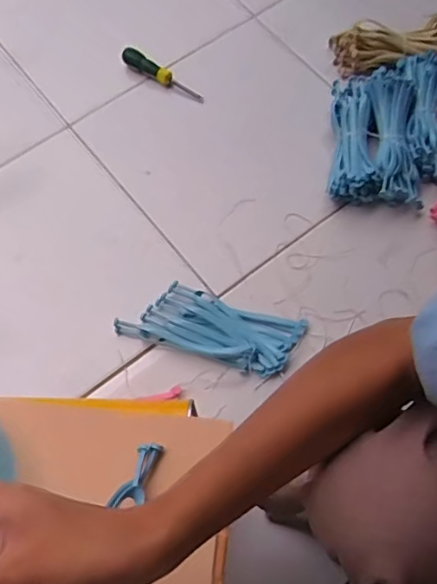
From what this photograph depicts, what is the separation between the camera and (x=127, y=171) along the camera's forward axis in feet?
2.777

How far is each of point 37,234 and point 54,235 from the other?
25mm

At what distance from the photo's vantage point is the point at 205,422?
1.484 feet

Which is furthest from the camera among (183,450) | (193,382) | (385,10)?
(385,10)

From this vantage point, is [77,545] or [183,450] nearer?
[77,545]

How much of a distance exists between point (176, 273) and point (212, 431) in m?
0.358

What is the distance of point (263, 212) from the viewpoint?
31.69 inches

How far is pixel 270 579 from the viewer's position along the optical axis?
2.193 feet

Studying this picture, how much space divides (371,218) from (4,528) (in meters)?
0.677

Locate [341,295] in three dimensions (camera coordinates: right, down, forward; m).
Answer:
(0.175, 0.006, 0.748)

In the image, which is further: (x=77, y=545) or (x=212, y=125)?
(x=212, y=125)

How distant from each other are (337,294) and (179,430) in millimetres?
380

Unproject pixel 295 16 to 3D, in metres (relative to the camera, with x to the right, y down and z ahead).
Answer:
(0.153, -0.539, 1.087)

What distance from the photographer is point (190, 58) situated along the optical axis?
885 millimetres

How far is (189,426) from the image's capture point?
1.480 ft

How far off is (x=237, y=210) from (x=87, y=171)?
0.240m

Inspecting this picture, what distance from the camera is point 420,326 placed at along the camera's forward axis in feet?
0.981

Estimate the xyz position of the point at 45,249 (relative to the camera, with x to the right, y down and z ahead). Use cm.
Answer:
(-25.2, -6.1, 79.5)

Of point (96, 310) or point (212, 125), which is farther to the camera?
point (212, 125)

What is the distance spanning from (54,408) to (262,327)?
33.9 cm

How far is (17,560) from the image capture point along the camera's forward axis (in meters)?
0.239

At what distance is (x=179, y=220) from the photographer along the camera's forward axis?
81.8 cm

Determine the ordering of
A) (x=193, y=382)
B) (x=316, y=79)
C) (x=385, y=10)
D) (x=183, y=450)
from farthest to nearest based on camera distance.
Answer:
(x=385, y=10), (x=316, y=79), (x=193, y=382), (x=183, y=450)
